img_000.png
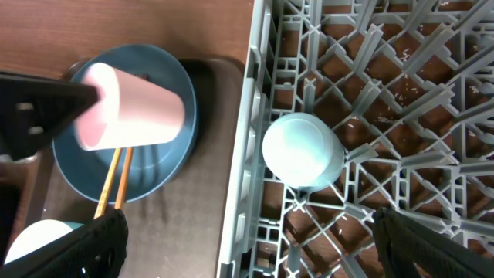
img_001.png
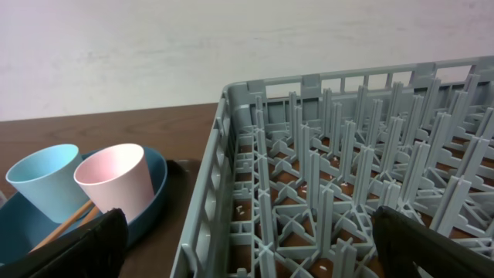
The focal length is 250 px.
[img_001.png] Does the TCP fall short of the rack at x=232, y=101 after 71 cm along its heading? No.
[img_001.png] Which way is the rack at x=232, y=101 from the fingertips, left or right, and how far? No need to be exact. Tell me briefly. That's 2 cm left.
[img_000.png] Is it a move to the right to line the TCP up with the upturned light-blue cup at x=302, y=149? Yes.
